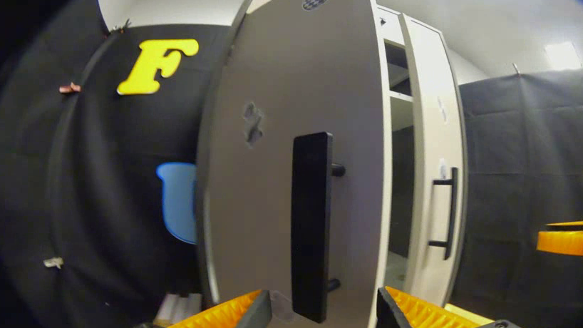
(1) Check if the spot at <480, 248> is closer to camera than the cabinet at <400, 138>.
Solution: No.
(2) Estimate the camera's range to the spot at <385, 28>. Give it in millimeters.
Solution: 429 millimeters.
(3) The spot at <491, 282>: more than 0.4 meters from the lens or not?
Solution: Yes.
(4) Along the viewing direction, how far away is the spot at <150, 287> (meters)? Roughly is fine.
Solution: 0.65 meters.
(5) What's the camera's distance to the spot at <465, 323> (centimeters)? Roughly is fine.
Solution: 6 centimeters.
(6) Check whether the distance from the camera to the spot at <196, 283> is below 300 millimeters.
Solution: No.
